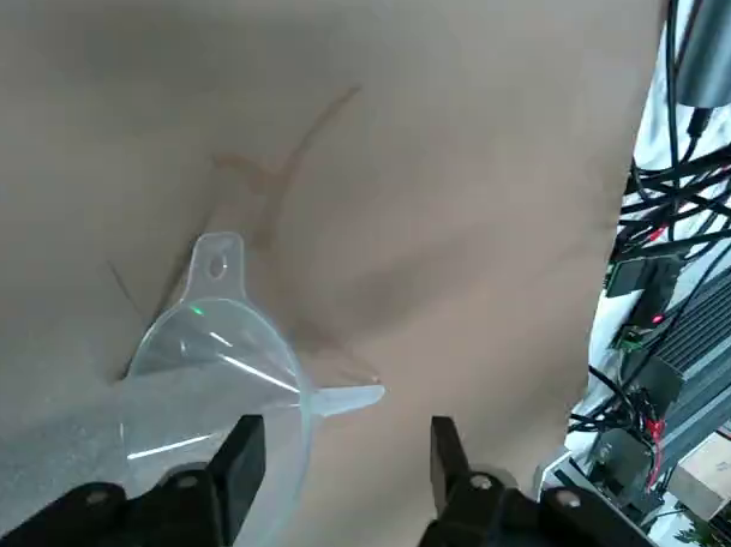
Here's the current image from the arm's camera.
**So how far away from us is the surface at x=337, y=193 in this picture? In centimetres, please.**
around 19cm

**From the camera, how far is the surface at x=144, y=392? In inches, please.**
around 7in

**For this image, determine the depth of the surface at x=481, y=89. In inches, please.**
around 8in

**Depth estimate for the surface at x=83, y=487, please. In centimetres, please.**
around 10cm

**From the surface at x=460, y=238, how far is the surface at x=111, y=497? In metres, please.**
around 0.19m

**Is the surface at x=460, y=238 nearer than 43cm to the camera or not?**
yes

